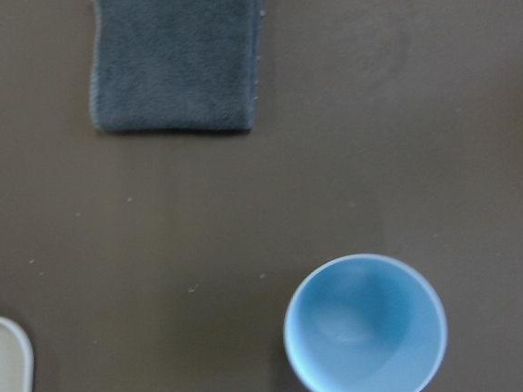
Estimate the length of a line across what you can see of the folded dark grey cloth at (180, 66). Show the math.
True size: about 12.5 cm
Edge pixels: (92, 66), (256, 66)
Size in pixels = 256 - 92 = 164 px
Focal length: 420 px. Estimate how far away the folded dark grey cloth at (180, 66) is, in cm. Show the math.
Distance = focal length * true size / size in pixels = 420 * 12.5 / 164 = 32.0 cm
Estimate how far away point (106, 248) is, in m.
0.328
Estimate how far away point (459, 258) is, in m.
0.281
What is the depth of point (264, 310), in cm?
30.4
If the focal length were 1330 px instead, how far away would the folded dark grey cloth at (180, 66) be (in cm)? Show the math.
Distance = focal length * true size / size in pixels = 1330 * 12.5 / 164 = 101.4 cm
